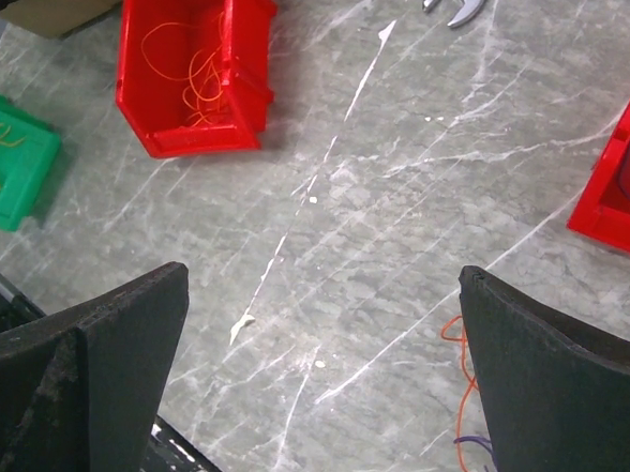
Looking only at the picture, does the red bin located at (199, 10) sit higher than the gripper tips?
Yes.

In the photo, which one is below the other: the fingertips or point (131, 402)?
Point (131, 402).

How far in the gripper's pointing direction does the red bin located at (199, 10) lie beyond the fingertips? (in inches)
About 15.6 in.

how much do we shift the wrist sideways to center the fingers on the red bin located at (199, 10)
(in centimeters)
Left by 14.3 cm.

